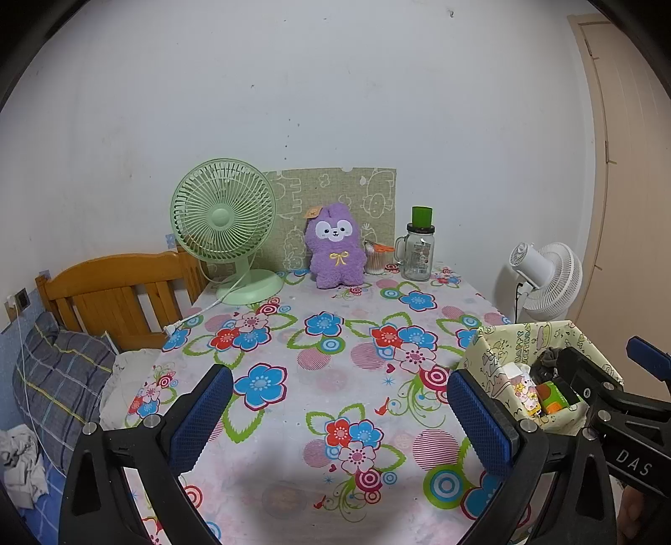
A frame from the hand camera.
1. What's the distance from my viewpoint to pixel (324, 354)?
40.8 cm
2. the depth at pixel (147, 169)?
53.0 cm
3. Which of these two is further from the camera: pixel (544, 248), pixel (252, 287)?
pixel (544, 248)
